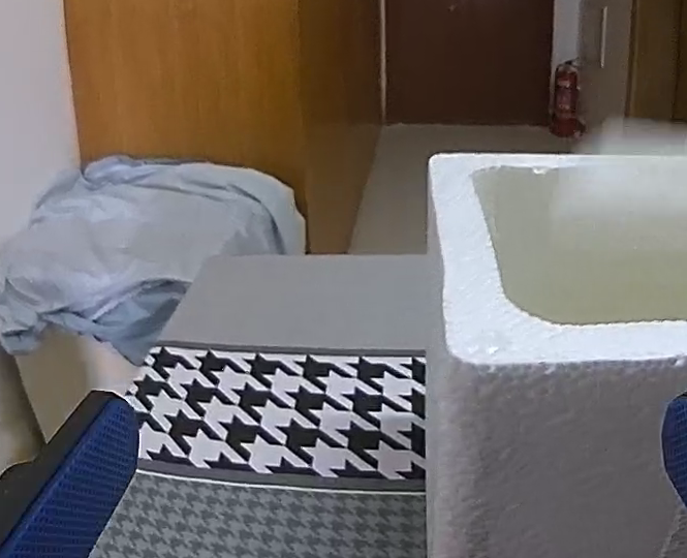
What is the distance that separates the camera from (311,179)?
1556 millimetres

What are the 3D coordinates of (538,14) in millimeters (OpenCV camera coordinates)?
(1182, -1598, 3506)

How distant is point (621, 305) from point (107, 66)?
55.47 inches

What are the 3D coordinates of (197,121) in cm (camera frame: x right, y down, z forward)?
(-34.8, -36.4, 144.3)

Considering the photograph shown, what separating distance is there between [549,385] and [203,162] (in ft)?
4.69

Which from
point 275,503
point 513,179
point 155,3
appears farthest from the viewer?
point 155,3

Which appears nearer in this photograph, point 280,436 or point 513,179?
point 513,179

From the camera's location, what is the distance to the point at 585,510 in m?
0.17

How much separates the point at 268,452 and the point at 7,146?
1141 mm

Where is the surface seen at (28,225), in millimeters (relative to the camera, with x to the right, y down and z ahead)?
(-703, -101, 1289)

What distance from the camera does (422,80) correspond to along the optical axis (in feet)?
12.41

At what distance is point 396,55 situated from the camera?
3.73 metres

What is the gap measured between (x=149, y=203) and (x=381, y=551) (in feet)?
3.73

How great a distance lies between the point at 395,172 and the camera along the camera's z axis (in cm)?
313.0

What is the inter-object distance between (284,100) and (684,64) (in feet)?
5.95

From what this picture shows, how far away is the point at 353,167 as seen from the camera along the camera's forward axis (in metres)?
2.43

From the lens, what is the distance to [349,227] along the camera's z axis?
2314 mm

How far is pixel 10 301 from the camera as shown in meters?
1.10

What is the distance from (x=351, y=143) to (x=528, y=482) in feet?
7.36

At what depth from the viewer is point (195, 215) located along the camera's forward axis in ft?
4.18

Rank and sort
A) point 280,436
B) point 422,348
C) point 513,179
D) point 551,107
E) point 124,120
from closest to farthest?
point 513,179, point 280,436, point 422,348, point 124,120, point 551,107

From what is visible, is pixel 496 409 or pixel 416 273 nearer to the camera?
pixel 496 409

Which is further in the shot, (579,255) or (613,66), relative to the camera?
(613,66)
